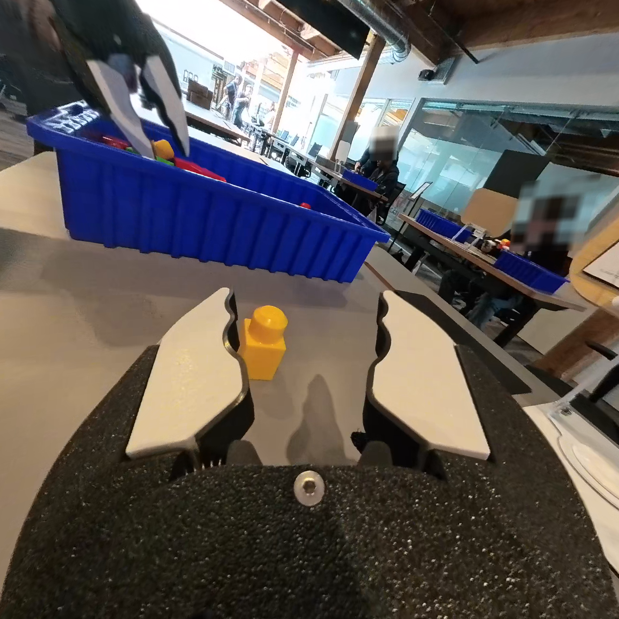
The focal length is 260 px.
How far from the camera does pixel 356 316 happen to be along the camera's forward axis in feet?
1.232

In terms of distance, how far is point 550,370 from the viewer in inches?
75.33

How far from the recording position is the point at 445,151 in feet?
14.782

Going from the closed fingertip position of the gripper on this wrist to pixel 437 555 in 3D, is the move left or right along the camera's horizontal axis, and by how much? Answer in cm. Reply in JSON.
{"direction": "right", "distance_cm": 2.1}

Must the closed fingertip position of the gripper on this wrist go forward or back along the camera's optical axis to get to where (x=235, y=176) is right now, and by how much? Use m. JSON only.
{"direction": "forward", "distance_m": 0.361}

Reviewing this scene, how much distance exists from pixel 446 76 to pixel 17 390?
6500 mm

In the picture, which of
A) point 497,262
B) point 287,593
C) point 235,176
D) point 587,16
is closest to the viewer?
point 287,593

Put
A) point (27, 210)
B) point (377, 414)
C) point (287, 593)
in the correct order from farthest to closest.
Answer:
point (27, 210)
point (377, 414)
point (287, 593)

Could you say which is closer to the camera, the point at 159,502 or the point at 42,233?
the point at 159,502

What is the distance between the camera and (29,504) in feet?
0.371

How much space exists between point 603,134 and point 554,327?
2308mm

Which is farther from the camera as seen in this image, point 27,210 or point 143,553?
point 27,210

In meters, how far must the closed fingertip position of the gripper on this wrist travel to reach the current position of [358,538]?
0.111

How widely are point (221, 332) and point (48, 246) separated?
27.6cm

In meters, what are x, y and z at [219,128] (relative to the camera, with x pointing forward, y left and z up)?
(2.289, 0.794, 1.598)

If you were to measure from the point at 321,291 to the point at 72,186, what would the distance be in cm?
29.7

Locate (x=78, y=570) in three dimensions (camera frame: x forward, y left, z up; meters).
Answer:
(0.041, 0.036, -0.041)

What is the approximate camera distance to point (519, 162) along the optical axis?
153.9cm

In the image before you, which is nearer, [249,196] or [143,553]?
[143,553]

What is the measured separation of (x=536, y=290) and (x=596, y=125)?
10.603 ft

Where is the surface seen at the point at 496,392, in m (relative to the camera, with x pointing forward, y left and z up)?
(0.072, -0.052, -0.023)

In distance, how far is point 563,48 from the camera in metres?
3.122

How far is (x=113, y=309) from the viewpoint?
21.7 cm

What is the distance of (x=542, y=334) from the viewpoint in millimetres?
3123

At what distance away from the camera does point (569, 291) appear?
255.5 cm

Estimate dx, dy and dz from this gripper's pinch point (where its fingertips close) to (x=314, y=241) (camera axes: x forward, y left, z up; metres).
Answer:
(0.235, -0.008, 0.088)

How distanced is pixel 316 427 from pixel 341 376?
0.069m
